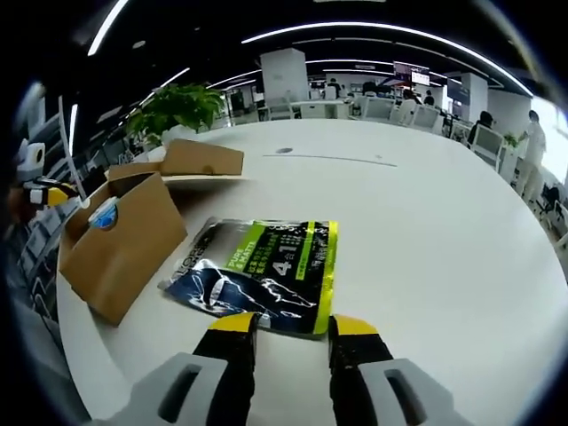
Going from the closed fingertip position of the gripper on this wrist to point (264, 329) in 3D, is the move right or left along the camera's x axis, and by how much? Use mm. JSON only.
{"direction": "left", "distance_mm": 31}

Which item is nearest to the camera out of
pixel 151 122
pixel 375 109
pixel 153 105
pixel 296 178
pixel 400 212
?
pixel 400 212

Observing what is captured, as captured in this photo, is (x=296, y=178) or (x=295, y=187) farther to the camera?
(x=296, y=178)

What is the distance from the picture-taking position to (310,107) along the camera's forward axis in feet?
8.45

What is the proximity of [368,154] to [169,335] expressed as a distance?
43.7 cm

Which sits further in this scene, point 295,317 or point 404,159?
point 404,159

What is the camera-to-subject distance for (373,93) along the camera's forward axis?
184.4cm

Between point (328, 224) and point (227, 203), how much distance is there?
0.488 feet

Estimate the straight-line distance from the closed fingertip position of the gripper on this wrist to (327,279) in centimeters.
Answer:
2.8

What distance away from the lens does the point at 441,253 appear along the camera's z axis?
144mm

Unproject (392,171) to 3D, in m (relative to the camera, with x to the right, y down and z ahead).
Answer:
(0.177, -0.100, 0.286)

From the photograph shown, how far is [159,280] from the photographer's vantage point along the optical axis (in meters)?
0.16

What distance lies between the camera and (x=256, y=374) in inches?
3.62

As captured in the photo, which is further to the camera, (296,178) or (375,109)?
(375,109)

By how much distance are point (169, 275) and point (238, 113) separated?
5951mm

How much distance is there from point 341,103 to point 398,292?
10.437 ft

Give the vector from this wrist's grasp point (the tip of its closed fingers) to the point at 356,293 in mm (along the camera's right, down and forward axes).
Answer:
(38, -5, 5)

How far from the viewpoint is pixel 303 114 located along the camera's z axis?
2.66 metres

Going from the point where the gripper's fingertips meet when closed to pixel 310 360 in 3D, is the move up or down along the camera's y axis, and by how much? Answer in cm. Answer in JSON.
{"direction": "down", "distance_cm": 2.9}

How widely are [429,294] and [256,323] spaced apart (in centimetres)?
13.6

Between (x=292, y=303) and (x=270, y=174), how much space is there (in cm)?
24.2

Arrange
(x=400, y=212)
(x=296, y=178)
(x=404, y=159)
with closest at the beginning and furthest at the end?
(x=400, y=212), (x=296, y=178), (x=404, y=159)

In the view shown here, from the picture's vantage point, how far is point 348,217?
20.3 centimetres

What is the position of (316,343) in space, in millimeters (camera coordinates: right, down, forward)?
(16, 76, 107)

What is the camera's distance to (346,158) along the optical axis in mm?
347

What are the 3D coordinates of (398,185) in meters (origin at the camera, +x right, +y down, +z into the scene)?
(0.164, -0.067, 0.250)

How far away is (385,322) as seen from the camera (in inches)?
4.29
